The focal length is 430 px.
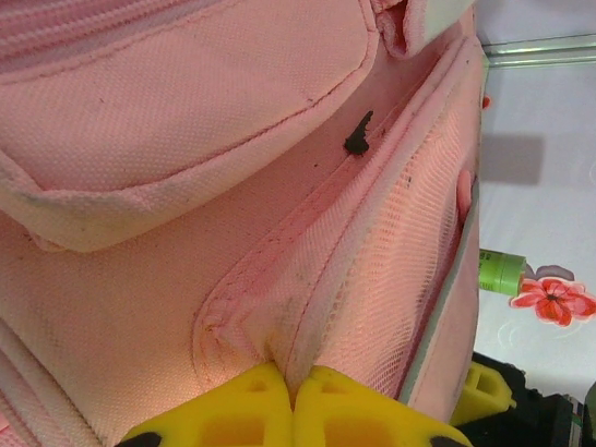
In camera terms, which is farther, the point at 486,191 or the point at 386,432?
the point at 486,191

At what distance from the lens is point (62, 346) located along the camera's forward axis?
0.288ft

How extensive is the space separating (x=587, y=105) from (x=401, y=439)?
0.73m

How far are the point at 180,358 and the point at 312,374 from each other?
0.137 feet

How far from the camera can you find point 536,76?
668 mm

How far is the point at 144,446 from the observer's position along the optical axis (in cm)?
6.0

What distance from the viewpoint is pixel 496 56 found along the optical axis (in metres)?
0.69

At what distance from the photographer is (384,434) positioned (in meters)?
0.07

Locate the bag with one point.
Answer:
[386,251]

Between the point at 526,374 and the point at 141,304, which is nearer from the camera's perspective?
the point at 141,304

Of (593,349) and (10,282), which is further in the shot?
(593,349)

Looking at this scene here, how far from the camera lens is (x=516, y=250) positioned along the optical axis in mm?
673

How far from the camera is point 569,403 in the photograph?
0.711 ft

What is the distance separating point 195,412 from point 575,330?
707mm

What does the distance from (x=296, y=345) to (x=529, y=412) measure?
0.19 m

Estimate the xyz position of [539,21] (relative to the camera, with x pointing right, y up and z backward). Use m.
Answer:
(0.327, 0.274, -0.586)

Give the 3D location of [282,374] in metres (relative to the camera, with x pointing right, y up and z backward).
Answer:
(-0.003, -0.030, -0.084)

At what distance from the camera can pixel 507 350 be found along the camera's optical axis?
0.67m
